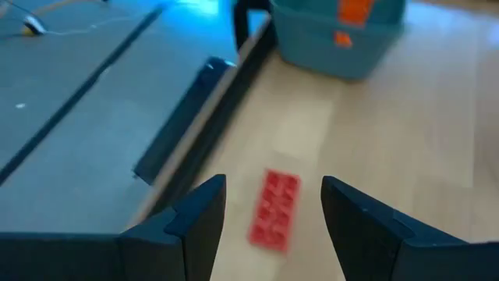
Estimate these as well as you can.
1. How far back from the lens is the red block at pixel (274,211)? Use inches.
Roughly 8.4 in from the viewpoint.
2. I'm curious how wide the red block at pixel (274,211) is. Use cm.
It's about 3.1 cm across.
